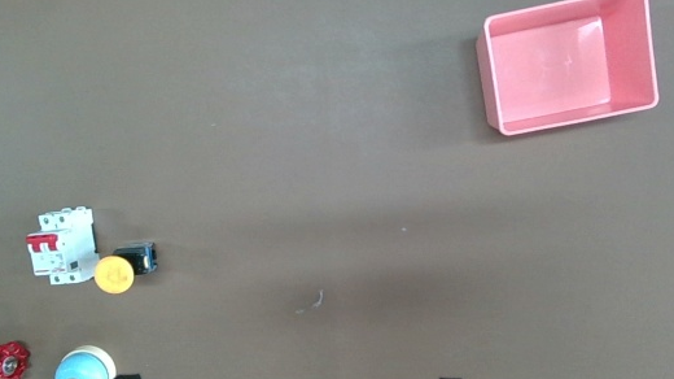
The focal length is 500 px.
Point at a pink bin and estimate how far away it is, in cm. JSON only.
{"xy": [565, 62], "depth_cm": 51.4}
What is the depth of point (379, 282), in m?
0.563
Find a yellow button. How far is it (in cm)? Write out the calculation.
Position in the image: (113, 270)
Endpoints: (95, 274), (134, 274)
Size in pixels = 134 - 95 = 39 px
Physical size ≈ 3.8 cm
Depth = focal length × physical size / size in pixels = 500 × 3.8 / 39 = 48.7 cm
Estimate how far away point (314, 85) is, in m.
0.535
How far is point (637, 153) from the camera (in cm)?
52.4
